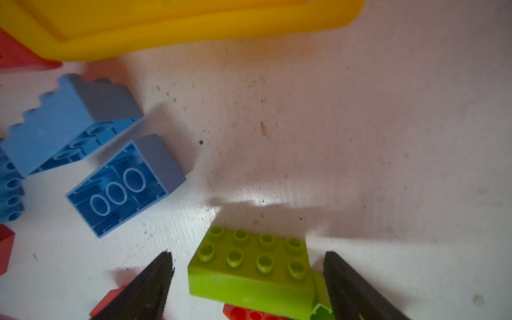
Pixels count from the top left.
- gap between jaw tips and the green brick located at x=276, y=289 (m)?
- Approximately 0.021 m.
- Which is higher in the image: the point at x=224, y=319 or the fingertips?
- The fingertips.
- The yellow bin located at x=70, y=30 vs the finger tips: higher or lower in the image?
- Higher.
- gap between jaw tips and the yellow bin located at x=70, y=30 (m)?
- Approximately 0.116 m.
